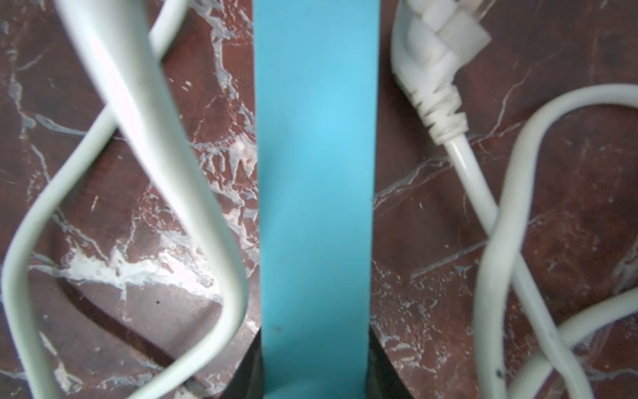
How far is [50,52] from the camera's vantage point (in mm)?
106

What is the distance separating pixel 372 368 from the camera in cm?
6.9

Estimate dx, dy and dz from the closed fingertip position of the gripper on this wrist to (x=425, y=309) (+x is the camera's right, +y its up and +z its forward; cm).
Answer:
(5.6, -0.3, 1.8)

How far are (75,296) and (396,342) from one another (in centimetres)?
17.2

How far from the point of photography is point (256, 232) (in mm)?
112

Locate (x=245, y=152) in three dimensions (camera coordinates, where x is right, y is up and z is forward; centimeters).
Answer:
(-3.3, 2.0, 10.8)

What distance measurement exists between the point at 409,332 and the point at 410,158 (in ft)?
0.271

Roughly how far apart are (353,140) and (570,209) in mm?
120

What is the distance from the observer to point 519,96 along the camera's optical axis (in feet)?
0.329

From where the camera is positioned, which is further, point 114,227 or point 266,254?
point 114,227

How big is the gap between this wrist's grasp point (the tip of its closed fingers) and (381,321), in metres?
0.041

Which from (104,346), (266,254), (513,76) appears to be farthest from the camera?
(104,346)

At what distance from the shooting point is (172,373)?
4.67 inches

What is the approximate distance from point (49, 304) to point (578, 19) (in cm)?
28.7

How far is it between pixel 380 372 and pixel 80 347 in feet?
0.531

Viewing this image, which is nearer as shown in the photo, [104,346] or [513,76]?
[513,76]

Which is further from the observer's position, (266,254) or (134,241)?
(134,241)

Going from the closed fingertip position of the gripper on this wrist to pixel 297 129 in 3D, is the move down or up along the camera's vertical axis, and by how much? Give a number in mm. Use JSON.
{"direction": "up", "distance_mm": 68}

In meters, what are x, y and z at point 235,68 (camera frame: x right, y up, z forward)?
(-0.036, 0.055, 0.103)

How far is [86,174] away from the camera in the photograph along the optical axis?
112mm

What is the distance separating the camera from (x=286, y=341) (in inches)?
2.67

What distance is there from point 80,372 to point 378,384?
0.548ft

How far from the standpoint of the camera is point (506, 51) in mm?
98

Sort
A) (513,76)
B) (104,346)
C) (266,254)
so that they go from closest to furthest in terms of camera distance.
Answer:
(266,254) < (513,76) < (104,346)

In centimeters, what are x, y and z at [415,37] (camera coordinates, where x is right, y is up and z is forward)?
(3.6, 5.2, 7.8)

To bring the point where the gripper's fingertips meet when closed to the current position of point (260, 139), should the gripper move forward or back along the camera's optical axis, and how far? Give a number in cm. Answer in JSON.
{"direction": "back", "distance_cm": 3.4}

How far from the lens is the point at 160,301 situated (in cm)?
11.8
